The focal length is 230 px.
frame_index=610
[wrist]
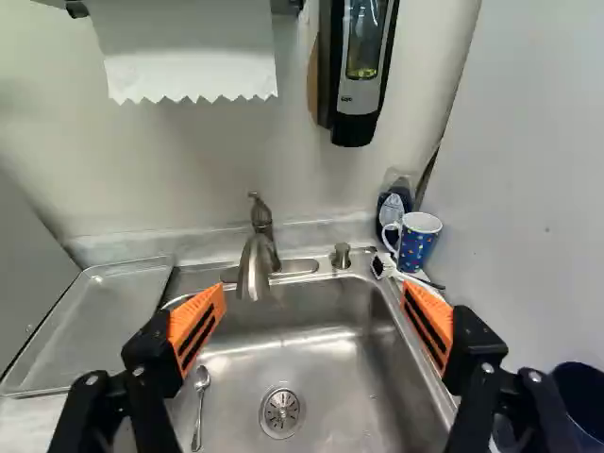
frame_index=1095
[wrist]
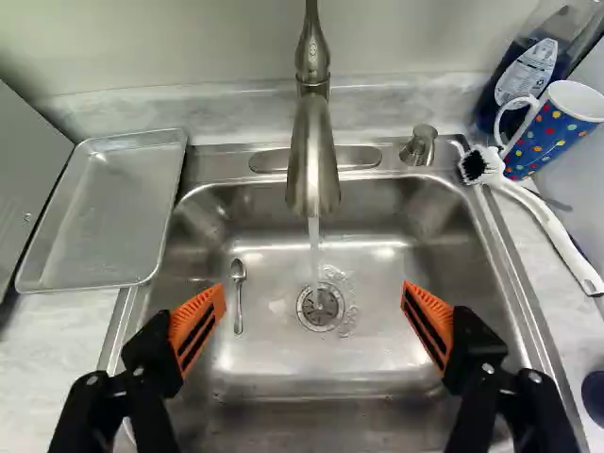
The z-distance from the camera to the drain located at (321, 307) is 55 cm.
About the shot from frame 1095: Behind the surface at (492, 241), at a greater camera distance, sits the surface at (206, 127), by 9 cm.
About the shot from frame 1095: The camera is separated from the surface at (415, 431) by 33 cm.
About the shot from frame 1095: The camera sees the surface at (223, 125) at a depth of 46 cm.
